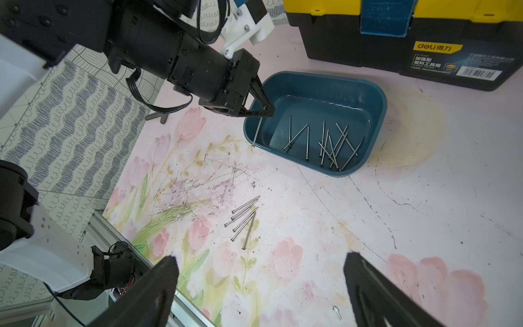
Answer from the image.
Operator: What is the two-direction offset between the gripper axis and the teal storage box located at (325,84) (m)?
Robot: You'd move 0.128 m right and 0.050 m up.
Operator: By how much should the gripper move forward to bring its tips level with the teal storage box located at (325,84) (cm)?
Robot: About 32.1 cm.
